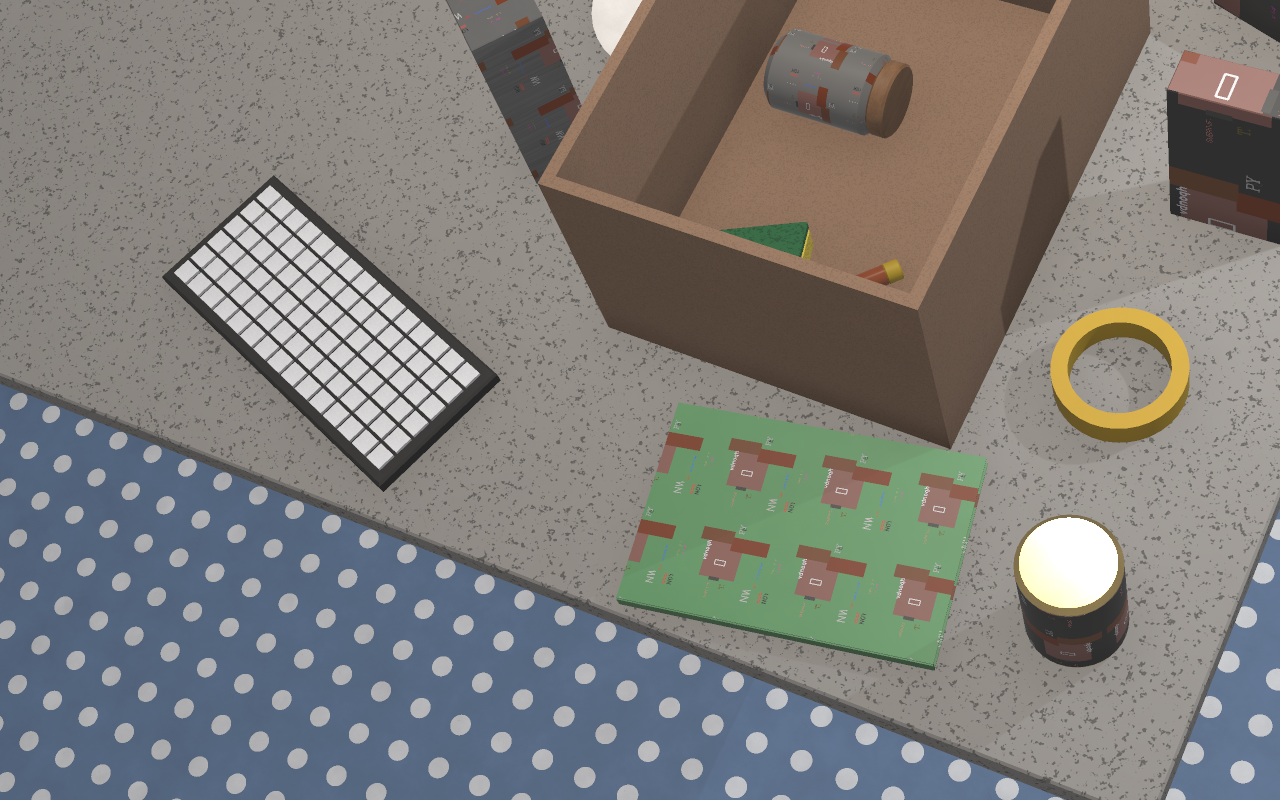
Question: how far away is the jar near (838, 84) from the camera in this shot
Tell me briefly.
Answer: Looking through the camera, the jar near (838, 84) is about 1.79 m away.

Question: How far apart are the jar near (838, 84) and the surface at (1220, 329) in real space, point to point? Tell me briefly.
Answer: Between the jar near (838, 84) and the surface at (1220, 329), the distance is 0.36 m.

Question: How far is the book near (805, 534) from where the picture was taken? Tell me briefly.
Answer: From the viewpoint of this photo, the book near (805, 534) is 1.68 m away.

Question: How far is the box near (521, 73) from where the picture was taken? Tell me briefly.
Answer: The box near (521, 73) has a depth from the camera of 1.77 m.

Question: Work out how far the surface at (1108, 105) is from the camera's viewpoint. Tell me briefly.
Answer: The surface at (1108, 105) is at a depth of 1.78 m.

